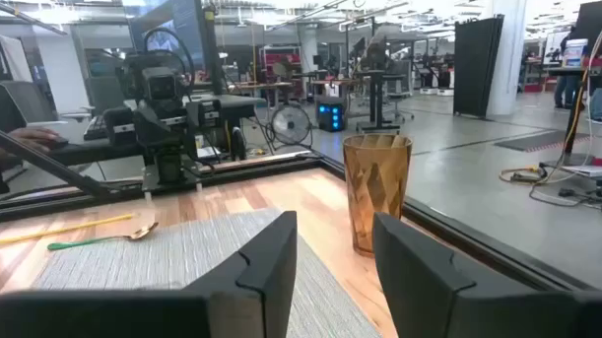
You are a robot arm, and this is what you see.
> Length of the straight line joining the spot at pixel (340, 255) and the spot at pixel (425, 285)?
[A] 8 inches
[B] 14 inches
[C] 2 inches
[D] 4 inches
B
> How far back from the lens is the spot at pixel (128, 137)?
[A] 40 inches
[B] 12 inches
[C] 7 inches
[D] 22 inches
D
> How far away does the spot at pixel (340, 255) sit from the point where this was shot?
[A] 26 inches
[B] 17 inches
B
> Order the spot at pixel (227, 183) and the spot at pixel (68, 242) by distance to the camera: which is closest?
[A] the spot at pixel (68, 242)
[B] the spot at pixel (227, 183)
A
> Pick the farther one: the spot at pixel (425, 285) or the spot at pixel (144, 181).
[A] the spot at pixel (425, 285)
[B] the spot at pixel (144, 181)
B
> So how far away from us is the spot at pixel (168, 56) in this picture?
[A] 22 inches
[B] 33 inches
A
